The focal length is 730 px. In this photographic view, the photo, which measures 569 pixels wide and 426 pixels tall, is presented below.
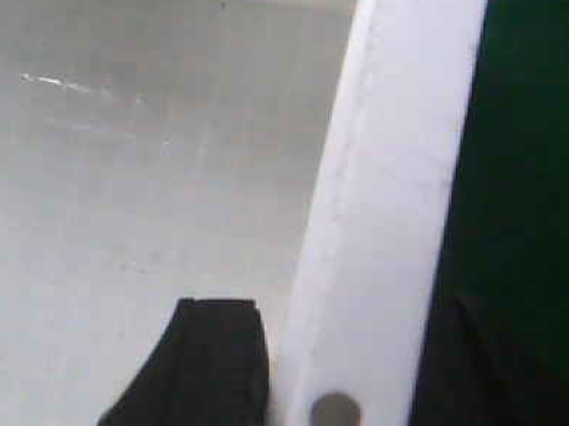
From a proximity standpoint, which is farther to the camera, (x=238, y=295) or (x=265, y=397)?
(x=238, y=295)

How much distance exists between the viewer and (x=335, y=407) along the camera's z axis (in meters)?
0.091

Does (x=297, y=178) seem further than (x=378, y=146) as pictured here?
Yes

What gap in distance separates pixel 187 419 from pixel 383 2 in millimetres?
61

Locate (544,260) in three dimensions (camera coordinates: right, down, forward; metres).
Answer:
(0.121, 0.022, 0.336)

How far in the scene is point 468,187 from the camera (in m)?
0.344

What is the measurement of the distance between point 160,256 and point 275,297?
0.053m

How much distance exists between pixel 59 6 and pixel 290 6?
0.371ft

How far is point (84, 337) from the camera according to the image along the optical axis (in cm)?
32.8

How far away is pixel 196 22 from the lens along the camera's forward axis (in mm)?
336

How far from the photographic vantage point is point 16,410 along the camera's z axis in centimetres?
33.0

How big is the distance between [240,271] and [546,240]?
0.467ft

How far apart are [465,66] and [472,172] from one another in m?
0.253

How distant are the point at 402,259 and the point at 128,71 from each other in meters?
0.270

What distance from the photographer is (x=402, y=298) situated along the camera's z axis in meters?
0.095

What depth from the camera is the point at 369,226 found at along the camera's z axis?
0.319ft

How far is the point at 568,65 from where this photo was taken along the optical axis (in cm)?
34.2

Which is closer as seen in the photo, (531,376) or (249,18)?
(531,376)

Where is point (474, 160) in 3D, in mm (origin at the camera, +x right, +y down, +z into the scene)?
(92, -25, 345)

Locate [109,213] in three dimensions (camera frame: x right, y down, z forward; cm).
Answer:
(-7.7, 0.0, 33.1)

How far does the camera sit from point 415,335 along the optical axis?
0.094 m
